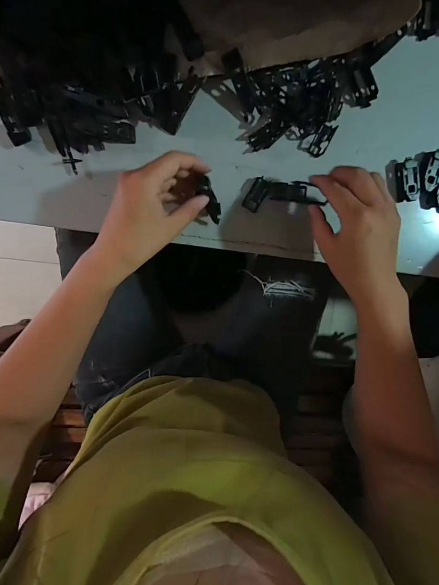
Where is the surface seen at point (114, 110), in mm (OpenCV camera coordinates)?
(-108, -189, 297)

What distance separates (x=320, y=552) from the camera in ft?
0.687

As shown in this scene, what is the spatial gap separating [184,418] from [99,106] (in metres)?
0.338

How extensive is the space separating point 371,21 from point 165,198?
9.94 inches

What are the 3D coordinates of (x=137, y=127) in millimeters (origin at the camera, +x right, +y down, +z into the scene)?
(-89, -181, 316)

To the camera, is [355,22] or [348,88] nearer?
[355,22]

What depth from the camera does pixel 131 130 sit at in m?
0.315

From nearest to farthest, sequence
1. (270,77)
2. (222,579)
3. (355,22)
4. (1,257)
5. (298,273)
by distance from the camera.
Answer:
(222,579)
(355,22)
(270,77)
(298,273)
(1,257)

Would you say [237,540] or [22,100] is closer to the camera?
[237,540]

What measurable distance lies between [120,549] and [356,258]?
27.0 cm

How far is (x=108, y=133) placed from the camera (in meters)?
0.311

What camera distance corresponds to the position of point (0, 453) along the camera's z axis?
258mm

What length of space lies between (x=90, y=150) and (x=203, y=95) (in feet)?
0.449

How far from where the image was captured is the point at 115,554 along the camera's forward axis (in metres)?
0.187

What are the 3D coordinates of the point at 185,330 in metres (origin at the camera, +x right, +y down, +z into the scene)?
(-0.071, 0.073, 0.636)

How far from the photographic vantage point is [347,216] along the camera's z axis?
27.3cm

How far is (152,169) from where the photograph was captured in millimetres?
246

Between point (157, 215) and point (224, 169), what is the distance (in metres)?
0.122

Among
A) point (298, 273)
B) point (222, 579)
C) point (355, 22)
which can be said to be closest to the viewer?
point (222, 579)

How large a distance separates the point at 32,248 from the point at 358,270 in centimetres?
97.3

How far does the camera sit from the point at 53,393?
309 millimetres

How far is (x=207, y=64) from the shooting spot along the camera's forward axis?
0.300 m

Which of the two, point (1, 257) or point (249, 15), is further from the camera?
point (1, 257)
